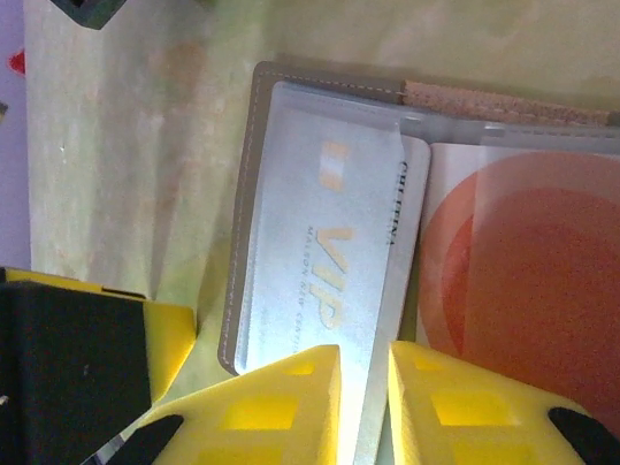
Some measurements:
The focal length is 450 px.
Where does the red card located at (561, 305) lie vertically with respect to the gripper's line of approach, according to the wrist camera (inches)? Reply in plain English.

Shift 0.9 in up to line up.

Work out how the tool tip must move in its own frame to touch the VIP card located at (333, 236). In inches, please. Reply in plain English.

Should be 0.3 in left, 0.5 in up and 1.3 in forward.

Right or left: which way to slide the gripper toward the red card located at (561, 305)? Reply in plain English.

Right, I think.

